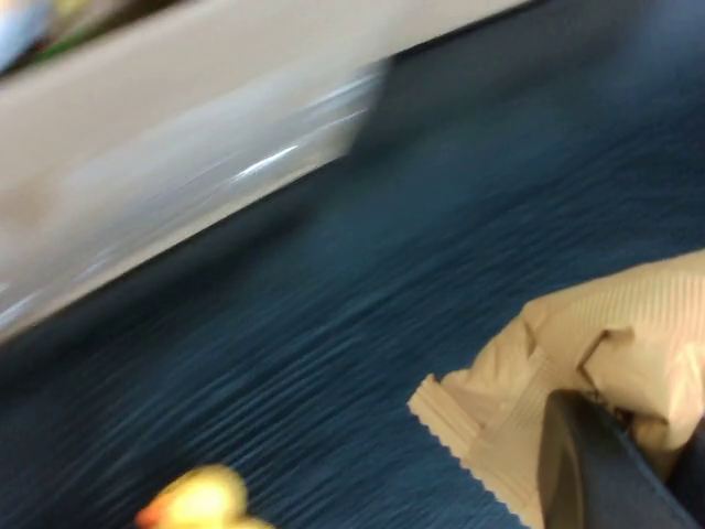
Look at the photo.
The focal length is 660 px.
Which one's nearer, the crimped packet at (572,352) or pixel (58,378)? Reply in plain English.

The closer one is the crimped packet at (572,352).

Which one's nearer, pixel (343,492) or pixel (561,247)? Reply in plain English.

The closer one is pixel (343,492).

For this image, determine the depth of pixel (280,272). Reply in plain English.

Depth: 31.8 cm.

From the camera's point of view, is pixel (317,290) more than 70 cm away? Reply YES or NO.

NO.

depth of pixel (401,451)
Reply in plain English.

I'd say 30.3 cm.

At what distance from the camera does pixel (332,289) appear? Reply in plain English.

Roughly 31.9 cm from the viewpoint.

